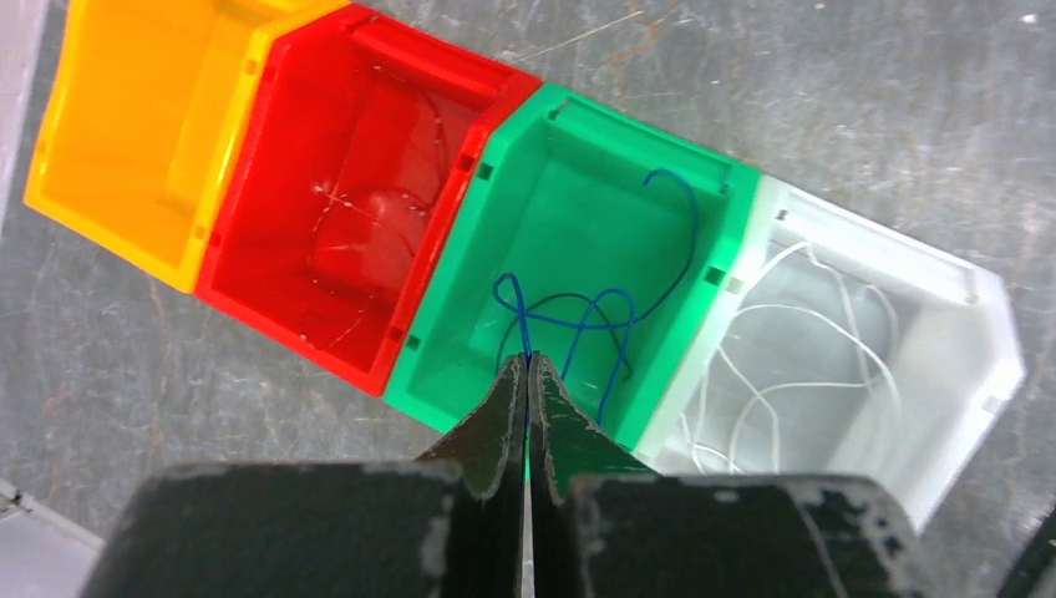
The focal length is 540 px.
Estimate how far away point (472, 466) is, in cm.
7.7
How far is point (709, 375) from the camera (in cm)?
30.7
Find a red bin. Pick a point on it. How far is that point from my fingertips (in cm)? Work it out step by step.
Where the fingertips would meet: at (528, 370), depth ≈ 14.9 cm
Red bin: at (382, 105), depth ≈ 33.0 cm
Ahead = object depth - fingertip depth = 33.0 - 14.9 = 18.1 cm
Right of the fingertips ≈ -9.2 cm
Down from the fingertips ≈ -13.9 cm
Total distance = √(ahead² + right² + down²) = √(18.1² + (-9.2)² + (-13.9)²) = 24.6 cm
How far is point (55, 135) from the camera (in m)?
0.293
